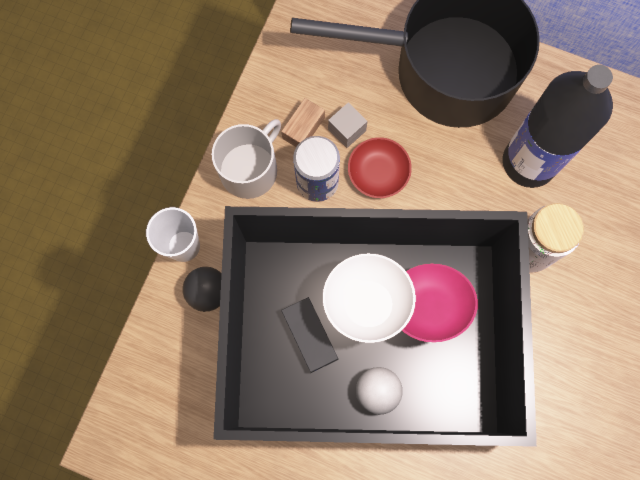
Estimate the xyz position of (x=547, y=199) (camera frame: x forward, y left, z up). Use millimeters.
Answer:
(1180, -354, 63)

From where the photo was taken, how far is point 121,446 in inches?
43.47

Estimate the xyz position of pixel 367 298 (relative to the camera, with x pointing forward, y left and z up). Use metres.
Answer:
(1.053, -0.066, -0.081)

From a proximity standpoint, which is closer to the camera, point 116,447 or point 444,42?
point 116,447

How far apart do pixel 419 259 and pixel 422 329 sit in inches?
5.65

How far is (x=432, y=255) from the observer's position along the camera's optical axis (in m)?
1.159

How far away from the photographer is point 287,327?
3.730 ft

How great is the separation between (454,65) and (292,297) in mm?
458

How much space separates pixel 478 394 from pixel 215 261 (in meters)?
0.441

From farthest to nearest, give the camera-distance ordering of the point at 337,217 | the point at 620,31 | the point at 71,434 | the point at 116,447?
the point at 71,434
the point at 620,31
the point at 116,447
the point at 337,217

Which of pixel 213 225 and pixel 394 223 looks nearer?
pixel 394 223

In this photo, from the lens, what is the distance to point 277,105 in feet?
3.996

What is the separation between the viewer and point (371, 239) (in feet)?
3.711

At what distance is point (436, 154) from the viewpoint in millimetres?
1198

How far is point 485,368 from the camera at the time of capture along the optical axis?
3.679 ft

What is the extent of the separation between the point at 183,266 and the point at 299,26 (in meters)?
0.398

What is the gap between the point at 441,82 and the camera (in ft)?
4.003

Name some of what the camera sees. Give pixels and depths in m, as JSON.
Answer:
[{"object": "block", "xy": [347, 125], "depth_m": 1.164}, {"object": "bottle", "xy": [559, 126], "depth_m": 0.958}]
